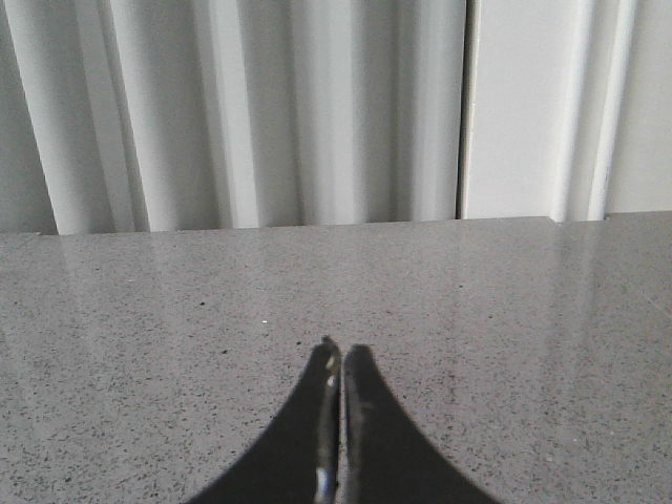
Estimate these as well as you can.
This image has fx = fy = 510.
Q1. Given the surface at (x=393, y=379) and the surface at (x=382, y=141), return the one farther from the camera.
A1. the surface at (x=382, y=141)

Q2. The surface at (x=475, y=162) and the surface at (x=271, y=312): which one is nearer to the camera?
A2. the surface at (x=271, y=312)

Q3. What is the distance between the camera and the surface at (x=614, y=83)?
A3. 61.0 centimetres

